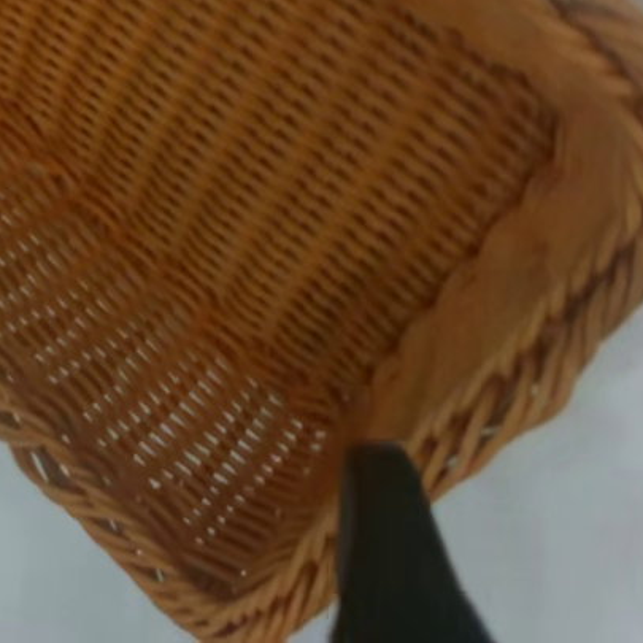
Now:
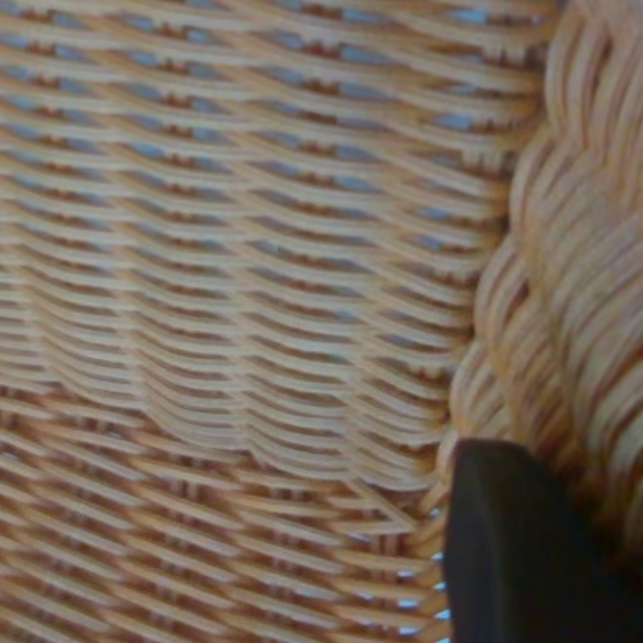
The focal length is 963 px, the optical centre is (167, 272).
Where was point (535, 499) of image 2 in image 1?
on the gripper
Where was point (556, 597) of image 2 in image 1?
on the gripper
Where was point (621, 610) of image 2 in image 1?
on the gripper
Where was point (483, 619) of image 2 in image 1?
on the gripper
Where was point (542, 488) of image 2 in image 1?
on the gripper
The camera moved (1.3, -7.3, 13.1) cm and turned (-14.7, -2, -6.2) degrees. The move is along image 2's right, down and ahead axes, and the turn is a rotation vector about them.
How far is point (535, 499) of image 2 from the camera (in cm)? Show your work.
Match in image 1: it moves with the camera, so can't triangulate
Estimated depth ≈ 10.6 cm
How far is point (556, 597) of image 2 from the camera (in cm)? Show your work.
Match in image 1: it moves with the camera, so can't triangulate
Estimated depth ≈ 8.9 cm
